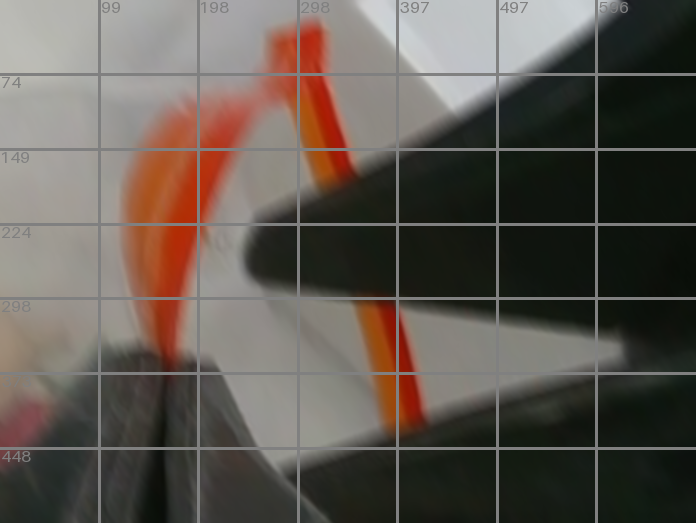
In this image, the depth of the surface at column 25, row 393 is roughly 28.9 centimeters.
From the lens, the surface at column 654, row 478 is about 15.1 centimeters away.
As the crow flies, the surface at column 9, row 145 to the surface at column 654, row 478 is 29.9 centimeters.
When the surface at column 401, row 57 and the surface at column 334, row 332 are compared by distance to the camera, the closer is the surface at column 401, row 57.
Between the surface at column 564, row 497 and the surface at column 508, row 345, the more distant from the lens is the surface at column 508, row 345.
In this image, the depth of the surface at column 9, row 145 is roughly 39.6 centimeters.
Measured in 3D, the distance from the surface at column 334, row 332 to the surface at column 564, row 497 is 31.7 centimeters.
